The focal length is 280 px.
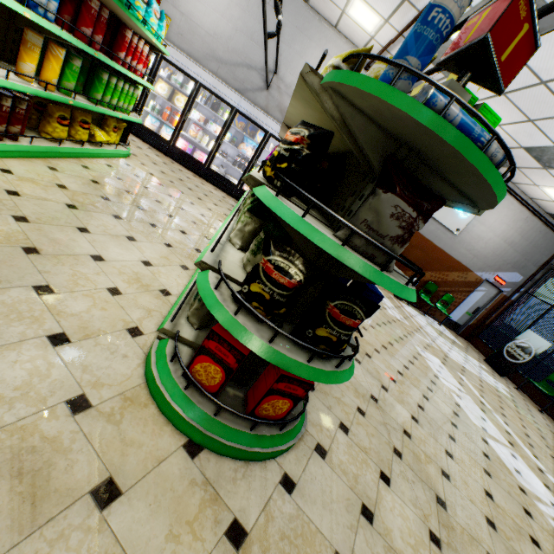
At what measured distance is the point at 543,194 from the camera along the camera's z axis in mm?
8234

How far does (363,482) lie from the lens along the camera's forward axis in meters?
2.02

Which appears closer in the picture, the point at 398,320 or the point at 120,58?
the point at 120,58

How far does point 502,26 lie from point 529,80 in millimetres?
5786

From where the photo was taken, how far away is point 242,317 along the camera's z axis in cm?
146

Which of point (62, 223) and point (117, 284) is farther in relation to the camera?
point (62, 223)

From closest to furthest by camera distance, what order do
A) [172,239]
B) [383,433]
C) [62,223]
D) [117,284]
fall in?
[117,284] < [62,223] < [383,433] < [172,239]

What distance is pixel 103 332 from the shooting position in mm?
1806

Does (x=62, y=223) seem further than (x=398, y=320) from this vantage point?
No

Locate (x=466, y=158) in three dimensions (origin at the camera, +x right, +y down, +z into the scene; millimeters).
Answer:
(723, -452, 1060)

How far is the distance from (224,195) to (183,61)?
3173mm

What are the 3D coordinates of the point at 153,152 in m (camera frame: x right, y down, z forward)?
(-3.09, -3.11, 6.94)

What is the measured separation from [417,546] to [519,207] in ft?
36.0

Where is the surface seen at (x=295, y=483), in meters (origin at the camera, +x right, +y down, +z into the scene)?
(0.11, 1.27, 1.70)

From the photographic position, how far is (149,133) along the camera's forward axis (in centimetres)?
728

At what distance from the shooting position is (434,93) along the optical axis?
43.0 inches

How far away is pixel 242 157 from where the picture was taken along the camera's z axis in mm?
8133

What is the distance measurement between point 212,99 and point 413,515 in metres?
9.02

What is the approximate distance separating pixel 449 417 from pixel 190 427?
12.7ft

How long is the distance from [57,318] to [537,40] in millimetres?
2845

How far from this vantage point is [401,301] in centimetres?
988

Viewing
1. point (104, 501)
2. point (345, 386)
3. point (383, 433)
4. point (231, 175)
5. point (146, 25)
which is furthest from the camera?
point (231, 175)

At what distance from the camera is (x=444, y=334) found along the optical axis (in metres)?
9.36
